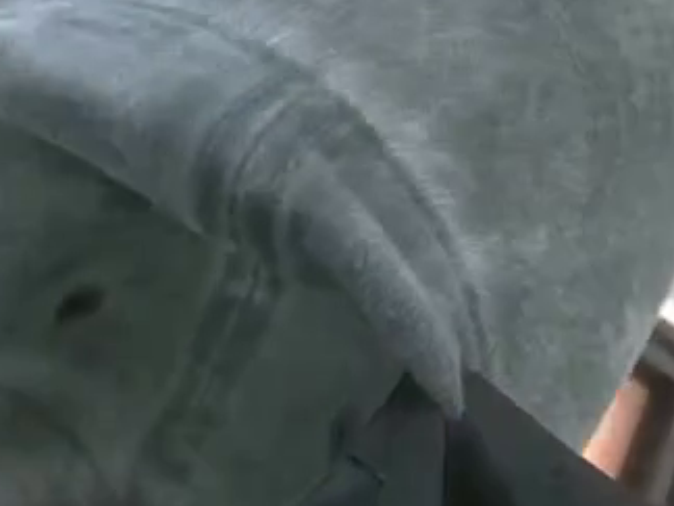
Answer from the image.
### Pick the nearer of the grey-green hat located at (321, 178) and the spot at (639, 26).
The grey-green hat located at (321, 178).

### From this vantage point, how far off is the spot at (258, 159)? No need to be exact.
100 millimetres.

### Work out how far the spot at (254, 140) is from the camera's viewpoint. No need to be exact.
101 millimetres.

